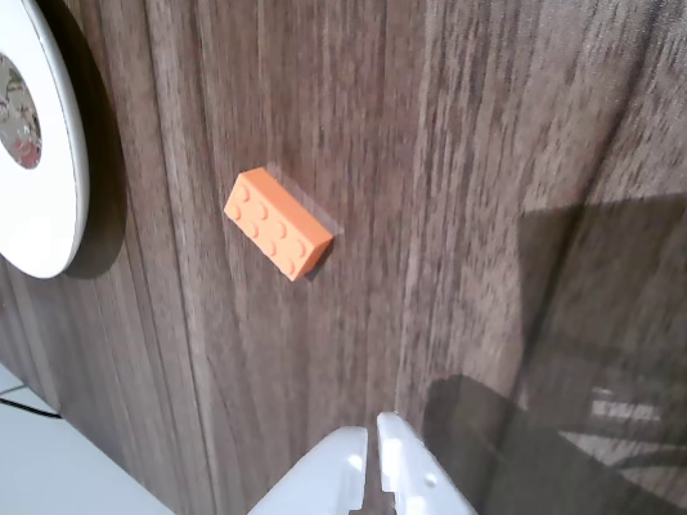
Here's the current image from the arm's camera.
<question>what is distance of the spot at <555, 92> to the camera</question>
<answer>96 millimeters.</answer>
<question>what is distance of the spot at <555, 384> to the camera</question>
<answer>116 millimeters.</answer>
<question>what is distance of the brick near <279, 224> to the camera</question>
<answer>137 millimeters.</answer>
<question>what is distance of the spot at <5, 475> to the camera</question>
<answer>369 millimeters.</answer>
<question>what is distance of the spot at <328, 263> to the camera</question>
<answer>146 millimeters.</answer>
